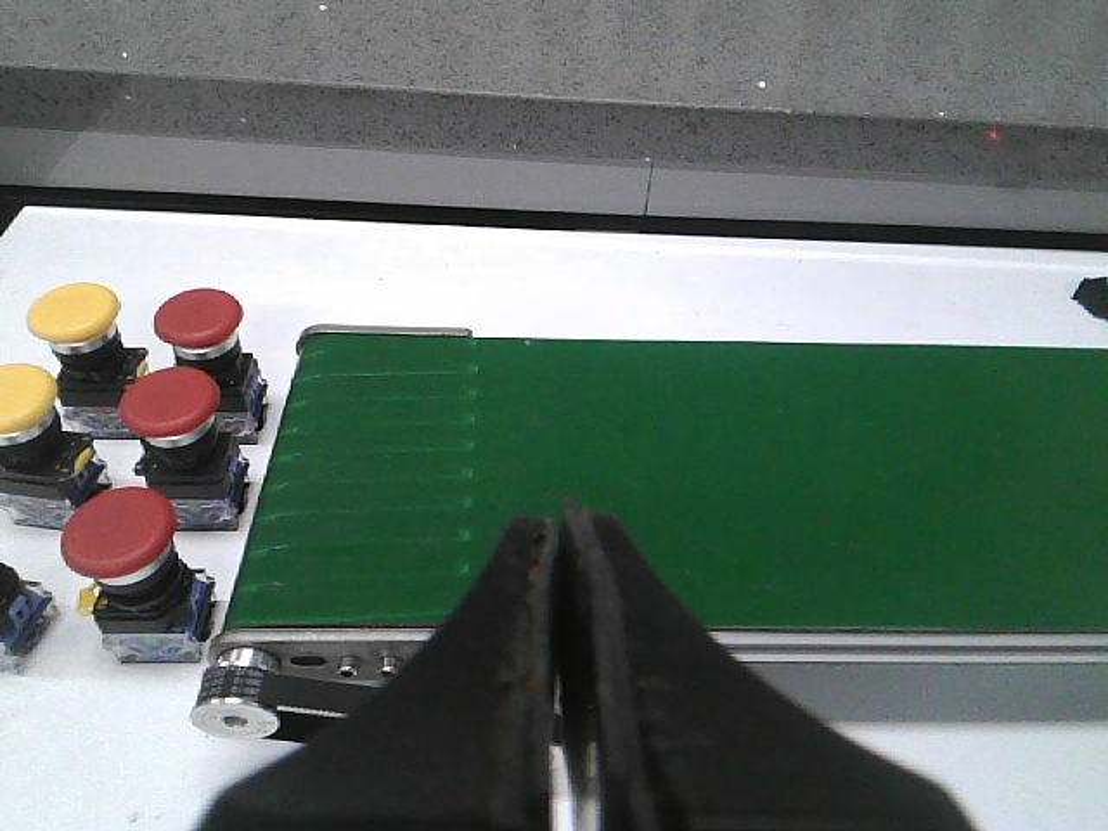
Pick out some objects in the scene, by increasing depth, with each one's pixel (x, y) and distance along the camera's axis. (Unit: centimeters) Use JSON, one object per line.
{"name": "black plastic part", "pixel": [461, 738], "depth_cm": 6.4}
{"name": "black plastic part", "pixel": [672, 733], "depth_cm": 6.5}
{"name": "black plastic part", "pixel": [219, 682], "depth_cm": 27.2}
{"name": "red and black cylinder", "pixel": [149, 605], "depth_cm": 32.4}
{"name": "black plastic part", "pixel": [160, 603], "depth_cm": 32.7}
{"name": "black plastic part", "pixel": [11, 584], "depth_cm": 33.1}
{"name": "green board", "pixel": [845, 487], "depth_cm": 34.3}
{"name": "red and black cylinder", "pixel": [187, 456], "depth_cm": 36.0}
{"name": "black plastic part", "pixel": [42, 449], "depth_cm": 36.0}
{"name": "black plastic part", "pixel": [189, 457], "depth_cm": 36.1}
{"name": "black plastic part", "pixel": [54, 476], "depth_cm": 36.5}
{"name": "black plastic part", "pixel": [210, 475], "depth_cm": 37.2}
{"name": "red and black cylinder", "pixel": [201, 326], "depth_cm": 38.2}
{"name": "black plastic part", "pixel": [101, 378], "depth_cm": 40.0}
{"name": "black plastic part", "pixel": [232, 371], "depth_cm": 40.3}

